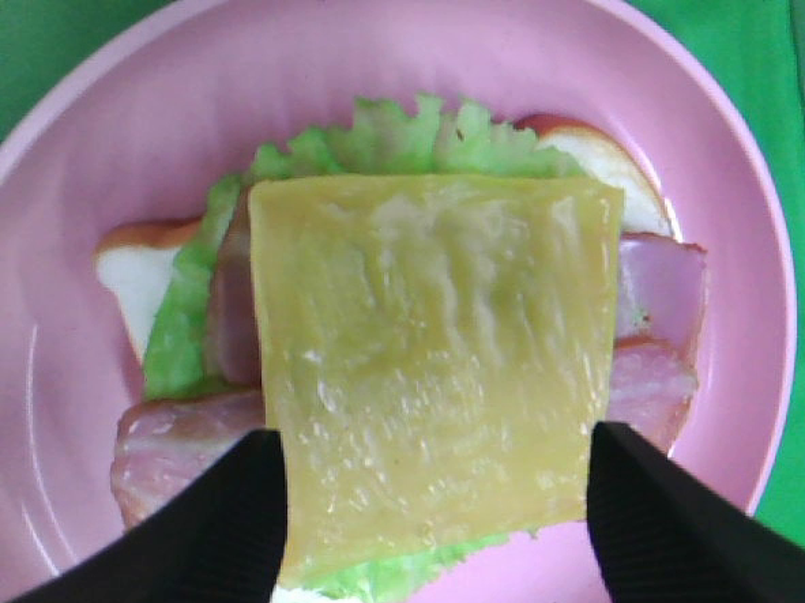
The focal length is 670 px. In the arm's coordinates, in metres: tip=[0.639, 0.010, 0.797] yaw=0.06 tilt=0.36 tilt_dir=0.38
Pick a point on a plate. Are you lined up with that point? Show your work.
Plate: pixel (168, 109)
Spot straight below the gripper: (394, 421)
Offset right in the image ~ -0.040 m
Offset up in the image ~ 0.063 m
Image right, in the arm's axes = (cos(yaw), sin(yaw)) = (cos(0.06), sin(0.06)) = (0.998, 0.060)
Image up, in the arm's axes = (-sin(yaw), cos(yaw)) = (-0.060, 0.998)
Move = offset right * image right + offset up * image up = -0.040 * (0.998, 0.060) + 0.063 * (-0.060, 0.998) = (-0.044, 0.060) m
Target = tip + move = (0.639, 0.010) + (-0.044, 0.060) = (0.595, 0.070) m
Distance to move = sqrt((-0.044)**2 + 0.060**2) = 0.074 m
Lined up (within 0.02 m)? 0.074 >= 0.02, so no
